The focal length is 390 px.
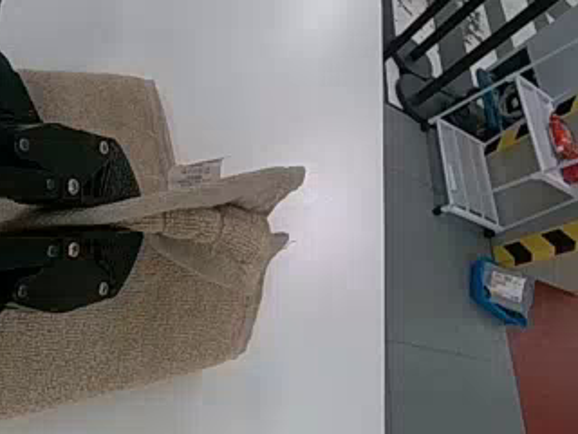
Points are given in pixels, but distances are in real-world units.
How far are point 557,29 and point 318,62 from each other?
230.1 centimetres

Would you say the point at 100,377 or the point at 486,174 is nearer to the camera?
the point at 100,377

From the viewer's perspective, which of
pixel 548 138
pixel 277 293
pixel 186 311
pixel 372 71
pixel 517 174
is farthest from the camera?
pixel 517 174

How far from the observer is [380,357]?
0.379m

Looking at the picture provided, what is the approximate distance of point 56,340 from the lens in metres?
0.237

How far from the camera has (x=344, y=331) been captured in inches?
14.52

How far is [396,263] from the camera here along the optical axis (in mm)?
1641

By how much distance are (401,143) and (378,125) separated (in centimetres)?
156.1

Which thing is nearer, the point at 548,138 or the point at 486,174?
the point at 548,138

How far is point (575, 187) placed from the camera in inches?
66.72

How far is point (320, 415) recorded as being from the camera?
1.070ft

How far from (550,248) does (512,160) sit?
52.7 cm

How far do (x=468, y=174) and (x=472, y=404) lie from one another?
1109 mm

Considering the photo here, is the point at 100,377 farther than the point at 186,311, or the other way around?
the point at 186,311

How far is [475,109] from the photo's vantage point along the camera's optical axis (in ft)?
8.314

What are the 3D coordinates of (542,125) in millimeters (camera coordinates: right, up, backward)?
(1109, 400, -1749)

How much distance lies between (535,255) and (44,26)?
2167 mm

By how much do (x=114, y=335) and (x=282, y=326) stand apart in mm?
138

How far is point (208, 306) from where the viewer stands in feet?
0.976

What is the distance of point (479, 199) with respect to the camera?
6.666 ft

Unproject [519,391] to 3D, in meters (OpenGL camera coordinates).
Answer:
(1.037, -0.787, -1.802)

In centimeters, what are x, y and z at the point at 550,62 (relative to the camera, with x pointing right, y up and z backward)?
(137.7, 81.8, -211.0)

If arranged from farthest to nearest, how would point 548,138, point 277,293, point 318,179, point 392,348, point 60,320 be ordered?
1. point 548,138
2. point 392,348
3. point 318,179
4. point 277,293
5. point 60,320
